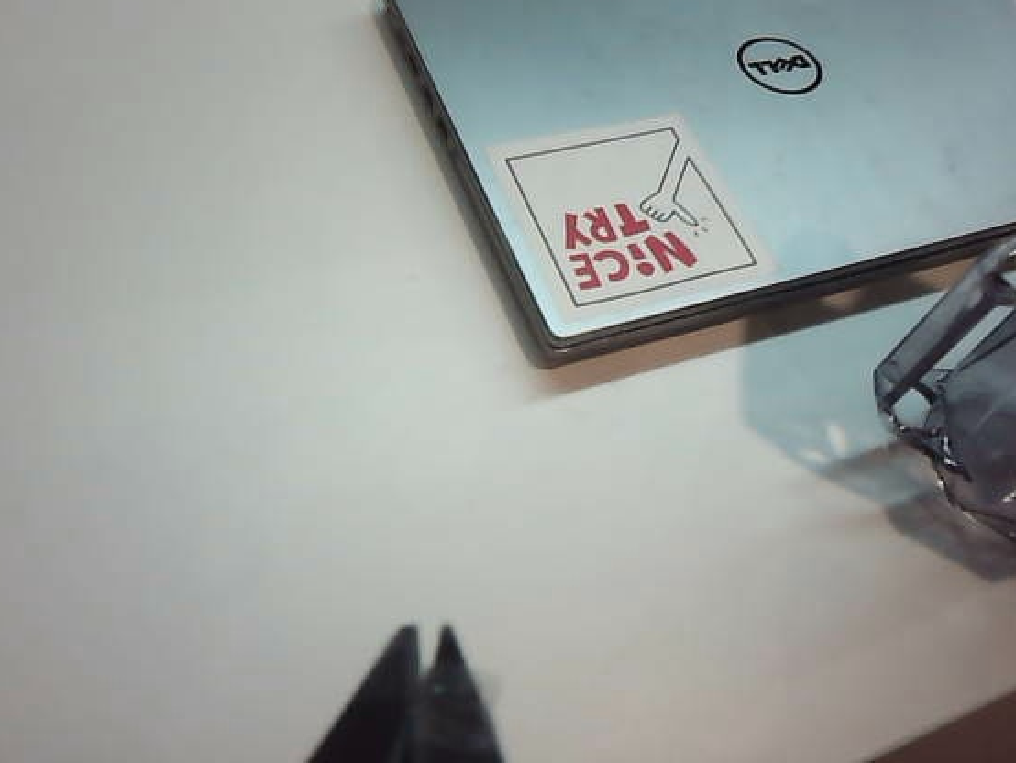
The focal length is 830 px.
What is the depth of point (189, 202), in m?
0.333
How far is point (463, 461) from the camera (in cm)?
28.1
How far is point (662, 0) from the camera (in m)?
0.409
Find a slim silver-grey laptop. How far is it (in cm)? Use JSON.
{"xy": [703, 125], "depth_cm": 36.1}
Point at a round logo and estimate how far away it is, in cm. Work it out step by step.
Location: (776, 65)
Opposite edges: (738, 60), (820, 70)
Apparent span = √((820 - 738)² + (70 - 60)²) = 83 px
True span ≈ 3.9 cm
Depth = focal length · true span / apparent span = 830 · 3.9 / 83 = 39.0 cm
